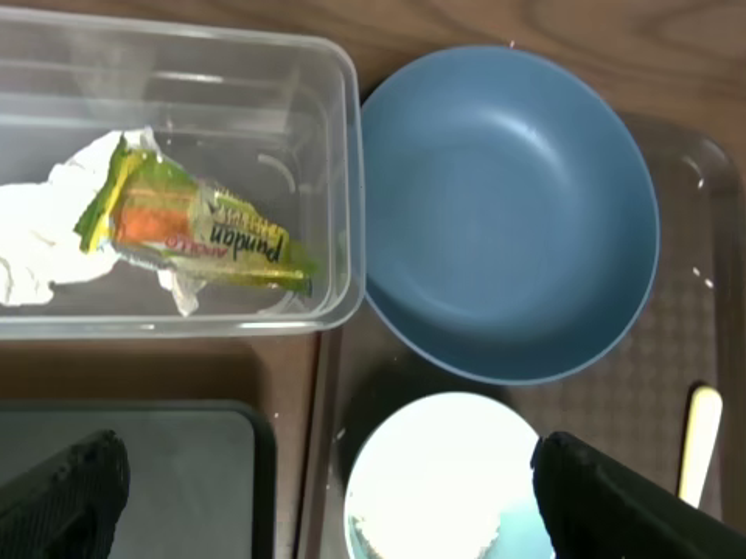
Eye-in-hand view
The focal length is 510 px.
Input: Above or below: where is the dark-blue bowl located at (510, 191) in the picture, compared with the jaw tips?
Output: Above
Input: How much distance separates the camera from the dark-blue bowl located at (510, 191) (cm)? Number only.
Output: 34.8
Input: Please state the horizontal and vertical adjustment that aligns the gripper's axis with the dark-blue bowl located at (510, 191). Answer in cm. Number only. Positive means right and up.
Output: 12.4, -2.6
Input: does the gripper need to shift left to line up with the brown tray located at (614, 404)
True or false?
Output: False
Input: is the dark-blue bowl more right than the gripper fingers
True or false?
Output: True
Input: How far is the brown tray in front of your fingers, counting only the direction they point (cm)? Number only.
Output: 19.6
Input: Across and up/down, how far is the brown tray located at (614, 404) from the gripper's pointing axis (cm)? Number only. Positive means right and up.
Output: 19.1, -15.1
